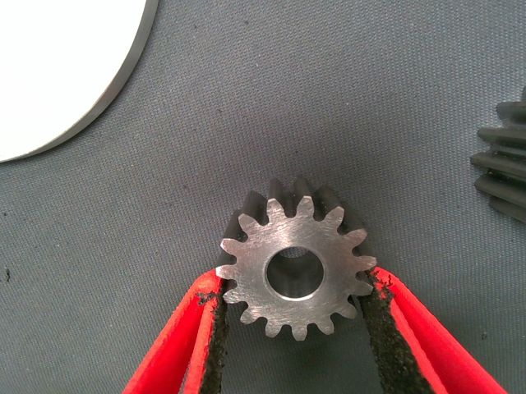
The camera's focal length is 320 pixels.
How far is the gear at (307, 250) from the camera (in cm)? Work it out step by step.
True span ≈ 3.1 cm
Edge pixels: (246, 301), (341, 223)
Apparent span = √((341 − 246)² + (301 − 223)²) = 123 px
Distance = focal length × true span ÷ apparent span = 320 × 3.1 ÷ 123 = 8.1 cm
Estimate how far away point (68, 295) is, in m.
0.116
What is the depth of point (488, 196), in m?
0.099
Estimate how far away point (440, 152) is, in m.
0.096
